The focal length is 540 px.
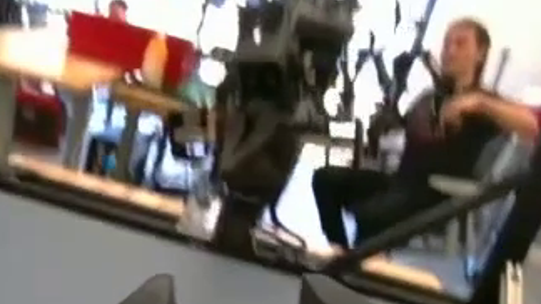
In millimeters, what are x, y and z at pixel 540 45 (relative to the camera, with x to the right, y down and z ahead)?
(1497, -583, 3381)

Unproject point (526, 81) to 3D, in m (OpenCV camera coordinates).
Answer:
(1.443, -0.392, 3.399)

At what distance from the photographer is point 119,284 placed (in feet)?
1.92

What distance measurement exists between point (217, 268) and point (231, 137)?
0.761 feet

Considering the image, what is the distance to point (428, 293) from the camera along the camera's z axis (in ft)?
2.45

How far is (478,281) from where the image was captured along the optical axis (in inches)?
28.38

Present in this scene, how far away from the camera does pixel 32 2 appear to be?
3324 millimetres

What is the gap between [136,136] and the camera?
79.21 inches

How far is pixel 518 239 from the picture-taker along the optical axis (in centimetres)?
71.2

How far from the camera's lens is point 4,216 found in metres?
0.66

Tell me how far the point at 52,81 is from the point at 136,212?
1.00 metres

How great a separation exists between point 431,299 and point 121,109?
1477mm

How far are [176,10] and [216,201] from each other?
2.79m

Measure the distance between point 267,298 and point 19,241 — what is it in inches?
12.36

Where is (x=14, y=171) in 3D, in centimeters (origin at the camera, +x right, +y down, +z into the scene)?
(-38.4, 2.7, 76.5)

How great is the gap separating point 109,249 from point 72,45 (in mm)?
1550

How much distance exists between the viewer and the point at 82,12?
6.547 feet

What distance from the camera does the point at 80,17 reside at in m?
2.00
